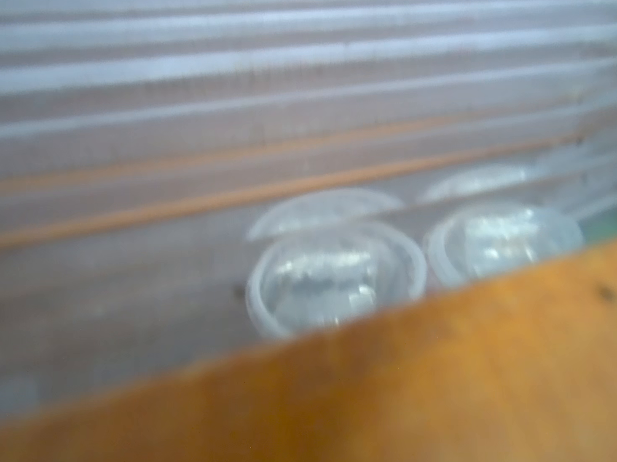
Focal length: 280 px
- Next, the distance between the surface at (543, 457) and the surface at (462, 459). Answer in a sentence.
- From the surface at (543, 457) to the surface at (462, 459) it is 2.4 centimeters.
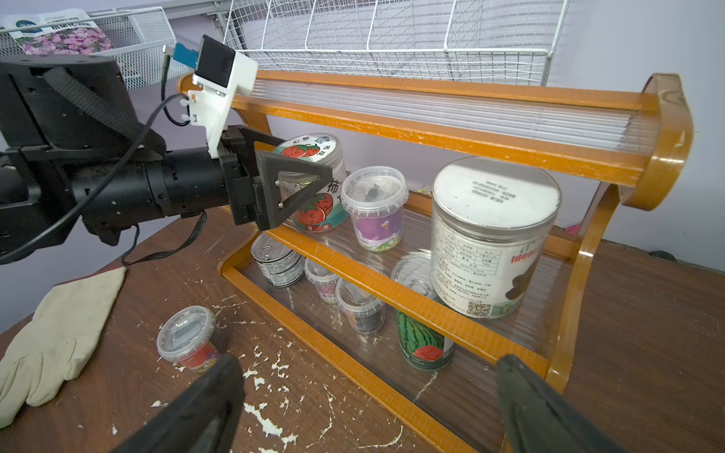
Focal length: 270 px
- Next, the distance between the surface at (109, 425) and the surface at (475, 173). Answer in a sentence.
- From the surface at (109, 425) to the surface at (475, 173) it is 52.3 centimeters.
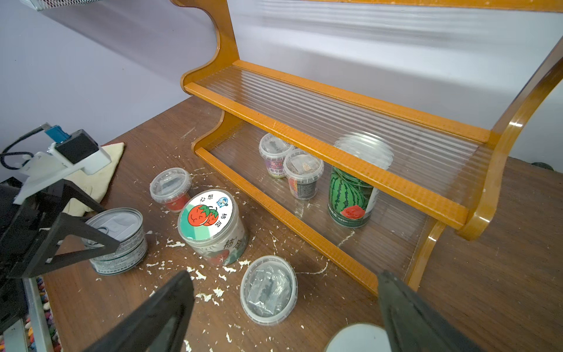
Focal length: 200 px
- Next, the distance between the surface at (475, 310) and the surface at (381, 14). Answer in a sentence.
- From the surface at (475, 310) to the surface at (381, 14) it is 50.9 centimeters.
